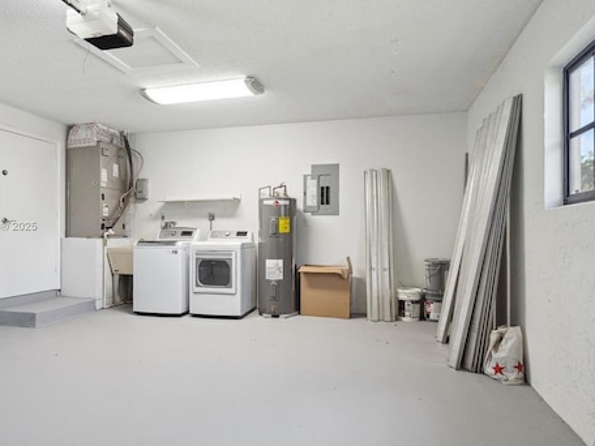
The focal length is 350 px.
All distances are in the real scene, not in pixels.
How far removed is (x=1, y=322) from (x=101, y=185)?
197cm

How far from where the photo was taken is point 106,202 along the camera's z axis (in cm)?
489

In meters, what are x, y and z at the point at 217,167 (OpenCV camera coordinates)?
(-1.17, -0.80, 5.08)

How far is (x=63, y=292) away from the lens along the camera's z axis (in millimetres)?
4663

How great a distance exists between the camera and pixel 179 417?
192cm

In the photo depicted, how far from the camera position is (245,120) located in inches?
187

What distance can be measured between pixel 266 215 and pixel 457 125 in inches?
103

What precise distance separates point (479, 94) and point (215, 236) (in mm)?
3549

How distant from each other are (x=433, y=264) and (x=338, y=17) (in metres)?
2.89

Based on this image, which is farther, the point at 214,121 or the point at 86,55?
the point at 214,121

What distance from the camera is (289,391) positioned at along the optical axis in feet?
7.41

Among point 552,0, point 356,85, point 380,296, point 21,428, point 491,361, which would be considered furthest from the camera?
point 380,296

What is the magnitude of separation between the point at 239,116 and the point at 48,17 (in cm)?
240

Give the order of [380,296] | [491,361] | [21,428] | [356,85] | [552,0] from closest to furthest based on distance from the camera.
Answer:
[21,428], [552,0], [491,361], [356,85], [380,296]

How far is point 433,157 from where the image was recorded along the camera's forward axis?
14.8 feet

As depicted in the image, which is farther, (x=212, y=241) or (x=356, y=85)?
(x=212, y=241)

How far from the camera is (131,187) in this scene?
209 inches

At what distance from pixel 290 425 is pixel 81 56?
320 cm

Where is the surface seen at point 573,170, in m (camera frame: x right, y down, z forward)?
(1.61, -0.31, 2.12)

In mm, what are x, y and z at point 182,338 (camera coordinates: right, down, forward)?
(-1133, 1131, 3406)

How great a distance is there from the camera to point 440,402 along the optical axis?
84.4 inches

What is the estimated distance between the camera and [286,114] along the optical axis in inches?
177

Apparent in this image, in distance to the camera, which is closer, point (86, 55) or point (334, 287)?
point (86, 55)
